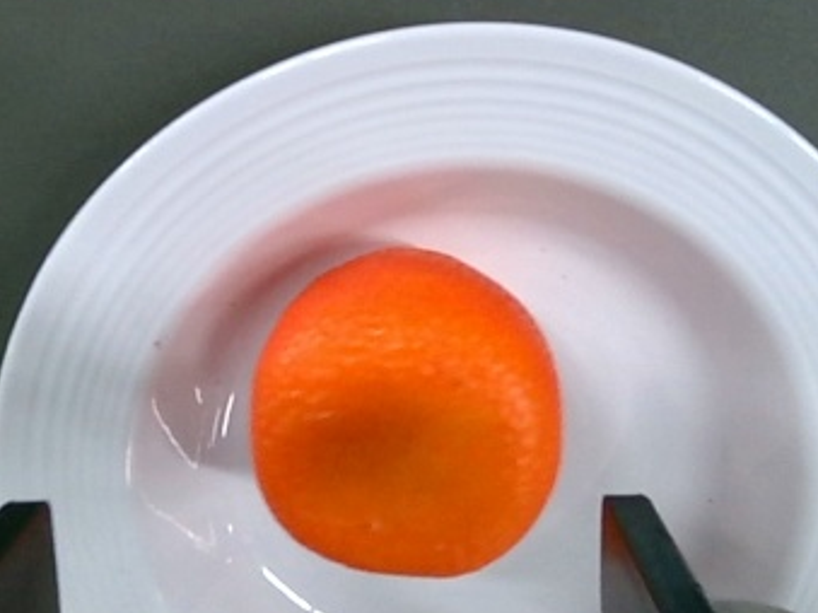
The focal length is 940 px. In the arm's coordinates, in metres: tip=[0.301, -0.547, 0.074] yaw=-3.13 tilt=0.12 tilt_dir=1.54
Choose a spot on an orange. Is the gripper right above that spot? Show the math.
Orange: pixel (409, 389)
Spot straight below the gripper: (338, 507)
Error right in the picture ≈ 0.014 m
Error up in the picture ≈ 0.024 m
Picture right, in the arm's axes = (cos(yaw), sin(yaw)) = (cos(-3.13), sin(-3.13)) = (-1.000, -0.012)
Picture up, in the arm's axes = (-sin(yaw), cos(yaw)) = (0.012, -1.000)
Move = error right · picture right + error up · picture up = 0.014 · (-1.000, -0.012) + 0.024 · (0.012, -1.000) = (-0.014, -0.024) m
Target = tip + move = (0.301, -0.547) + (-0.014, -0.024) = (0.287, -0.571) m
Length of the move = √((-0.014)² + (-0.024)²) = 0.028 m
Lined up (within 0.02 m)? 0.028 ≥ 0.02, so no
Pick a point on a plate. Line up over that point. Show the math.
Plate: pixel (729, 310)
Spot straight below the gripper: (338, 507)
Error right in the picture ≈ 0.088 m
Error up in the picture ≈ 0.025 m
Picture right, in the arm's axes = (cos(yaw), sin(yaw)) = (cos(-3.13), sin(-3.13)) = (-1.000, -0.012)
Picture up, in the arm's axes = (-sin(yaw), cos(yaw)) = (0.012, -1.000)
Move = error right · picture right + error up · picture up = 0.088 · (-1.000, -0.012) + 0.025 · (0.012, -1.000) = (-0.088, -0.026) m
Target = tip + move = (0.301, -0.547) + (-0.088, -0.026) = (0.213, -0.573) m
Length of the move = √((-0.088)² + (-0.026)²) = 0.092 m
Lined up already (within 0.02 m)? 0.092 ≥ 0.02, so no
